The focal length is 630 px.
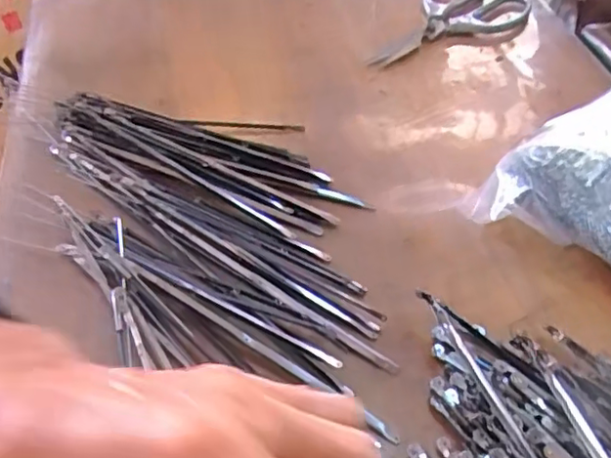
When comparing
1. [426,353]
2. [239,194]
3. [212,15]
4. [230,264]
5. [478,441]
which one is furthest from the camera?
[212,15]

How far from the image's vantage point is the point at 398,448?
29.1cm

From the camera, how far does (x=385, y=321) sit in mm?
337

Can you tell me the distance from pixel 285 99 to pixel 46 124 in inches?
6.66

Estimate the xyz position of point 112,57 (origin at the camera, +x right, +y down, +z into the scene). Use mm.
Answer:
(-152, -136, 526)

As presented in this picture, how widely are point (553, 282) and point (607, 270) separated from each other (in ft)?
0.111

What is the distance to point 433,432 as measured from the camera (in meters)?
0.299

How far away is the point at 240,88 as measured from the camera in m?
0.487

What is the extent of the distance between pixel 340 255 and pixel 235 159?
0.343 ft

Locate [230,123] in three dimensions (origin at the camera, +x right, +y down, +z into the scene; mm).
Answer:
(-53, -75, 465)

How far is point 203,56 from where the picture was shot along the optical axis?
500mm

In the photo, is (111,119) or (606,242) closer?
(606,242)

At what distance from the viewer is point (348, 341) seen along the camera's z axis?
33.3 cm

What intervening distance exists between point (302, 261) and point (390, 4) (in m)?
0.332

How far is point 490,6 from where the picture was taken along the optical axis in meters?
0.610

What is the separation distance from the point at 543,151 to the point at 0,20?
676 mm

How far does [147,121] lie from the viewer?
43.8 cm

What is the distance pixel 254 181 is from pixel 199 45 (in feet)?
0.517

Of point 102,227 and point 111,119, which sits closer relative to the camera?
point 102,227

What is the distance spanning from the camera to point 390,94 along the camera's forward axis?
50.8 cm

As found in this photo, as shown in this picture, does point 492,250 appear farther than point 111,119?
No

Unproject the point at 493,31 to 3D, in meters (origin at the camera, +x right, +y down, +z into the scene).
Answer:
(0.174, -0.181, 0.588)

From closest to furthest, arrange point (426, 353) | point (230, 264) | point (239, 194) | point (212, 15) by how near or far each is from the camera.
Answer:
point (426, 353) → point (230, 264) → point (239, 194) → point (212, 15)
